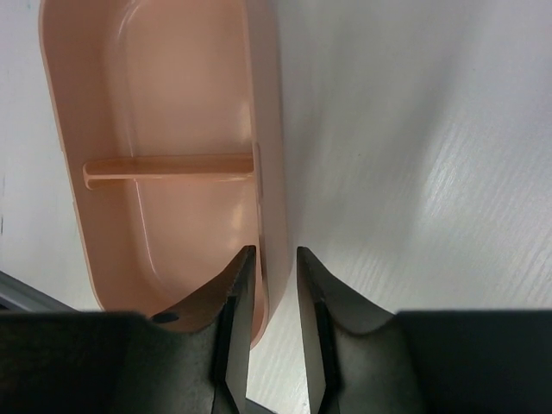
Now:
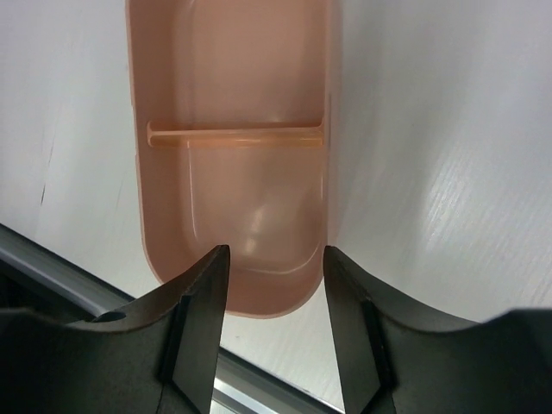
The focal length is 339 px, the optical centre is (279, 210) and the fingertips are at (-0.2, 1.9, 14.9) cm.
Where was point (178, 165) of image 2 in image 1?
[127, 201]
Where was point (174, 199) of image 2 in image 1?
[126, 238]
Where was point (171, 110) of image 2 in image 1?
[112, 146]
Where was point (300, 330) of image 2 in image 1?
[274, 355]
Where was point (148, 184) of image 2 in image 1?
[92, 229]
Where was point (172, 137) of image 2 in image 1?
[111, 178]
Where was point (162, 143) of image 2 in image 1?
[104, 183]
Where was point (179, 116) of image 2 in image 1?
[122, 151]
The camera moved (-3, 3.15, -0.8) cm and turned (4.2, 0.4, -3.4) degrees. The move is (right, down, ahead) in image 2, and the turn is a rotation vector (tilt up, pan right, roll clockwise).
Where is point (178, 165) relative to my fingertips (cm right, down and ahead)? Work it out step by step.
Same point in image 1: (127, 201)
Lens distortion: small
With the camera's turn undone = (127, 201) rotated by (-4.2, -0.4, 3.4) degrees = (124, 217)
Parallax in x = 124 - 178 = -54 px
Pixels from centre = 124 - 279 = -155 px
Depth = (focal length * move right - pixels from centre * move ahead) / parallax = (339 * (-3) - (-155) * (-0.8)) / (-54) = (-1017 - 124) / (-54) = -1141 / (-54) = 21.1 cm
Right of the camera = (x - centre x) * depth / focal length = (178 - 279) * 21.1 / 339 = -6.3 cm
Down from the camera = (y - centre y) * depth / focal length = (165 - 210) * 21.1 / 339 = -2.8 cm
From the fingertips = (right, down, depth) - fingertips = (-6.3, -2.8, 21.1) - (-0.2, 1.9, 14.9) = (-6.1, -4.7, 6.2) cm
Is that point where the fingertips would close? no
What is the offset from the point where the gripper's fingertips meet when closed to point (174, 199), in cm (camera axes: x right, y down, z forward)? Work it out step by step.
Same point in image 1: (126, 238)
Lens distortion: small
With the camera's turn undone = (126, 238) rotated by (-4.2, -0.4, 3.4) degrees = (120, 254)
Parallax in y = 254 - 199 = 55 px
Pixels from centre = 254 - 210 = 44 px
Depth = (focal length * move down - pixels from centre * move ahead) / parallax = (339 * 3.15 - 44 * (-0.8)) / 55 = (1067.85 - (-35.2)) / 55 = 1103.05 / 55 = 20.1 cm
Right of the camera = (x - centre x) * depth / focal length = (174 - 279) * 20.1 / 339 = -6.2 cm
Down from the camera = (y - centre y) * depth / focal length = (199 - 210) * 20.1 / 339 = -0.7 cm
From the fingertips = (right, down, depth) - fingertips = (-6.2, -0.7, 20.1) - (-0.2, 1.9, 14.9) = (-6.0, -2.6, 5.2) cm
Is that point where the fingertips would close? no
